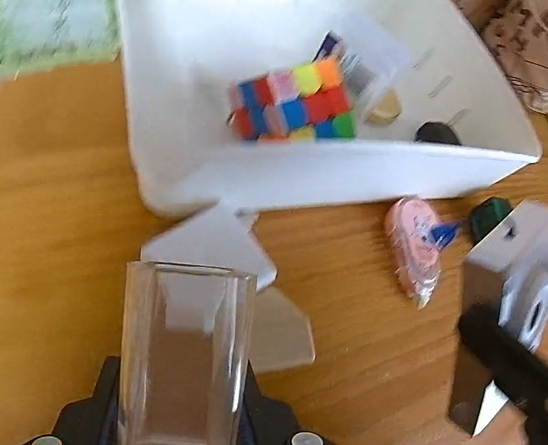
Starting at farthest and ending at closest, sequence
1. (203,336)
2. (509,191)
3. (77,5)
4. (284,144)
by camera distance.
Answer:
(509,191)
(77,5)
(284,144)
(203,336)

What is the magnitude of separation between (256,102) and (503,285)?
171 millimetres

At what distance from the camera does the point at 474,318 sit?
0.422ft

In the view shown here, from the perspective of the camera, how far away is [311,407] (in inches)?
8.72

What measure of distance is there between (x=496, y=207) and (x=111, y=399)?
31.5 centimetres

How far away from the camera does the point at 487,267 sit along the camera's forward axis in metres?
0.120

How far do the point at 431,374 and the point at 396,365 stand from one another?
1.31 inches

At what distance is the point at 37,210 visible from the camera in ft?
0.700

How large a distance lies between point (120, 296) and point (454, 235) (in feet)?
0.808

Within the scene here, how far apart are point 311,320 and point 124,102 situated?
19.4 cm

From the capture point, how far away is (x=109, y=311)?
0.674 feet

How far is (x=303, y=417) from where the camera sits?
0.218 meters

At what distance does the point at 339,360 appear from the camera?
23.9 cm

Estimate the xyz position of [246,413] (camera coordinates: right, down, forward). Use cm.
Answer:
(-0.5, 4.5, 8.8)

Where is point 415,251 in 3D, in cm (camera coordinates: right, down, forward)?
(10.1, 1.8, 27.2)

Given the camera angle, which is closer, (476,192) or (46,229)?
(46,229)

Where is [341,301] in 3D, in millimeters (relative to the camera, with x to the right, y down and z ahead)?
(45, 49, 255)

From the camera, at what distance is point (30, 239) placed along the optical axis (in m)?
0.206

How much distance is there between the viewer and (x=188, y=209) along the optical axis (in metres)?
0.227

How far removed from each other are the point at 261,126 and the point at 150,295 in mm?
174

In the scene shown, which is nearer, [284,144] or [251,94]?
[284,144]

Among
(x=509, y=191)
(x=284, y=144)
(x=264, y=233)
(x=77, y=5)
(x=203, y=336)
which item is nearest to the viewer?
(x=203, y=336)

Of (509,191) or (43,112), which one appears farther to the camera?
(509,191)
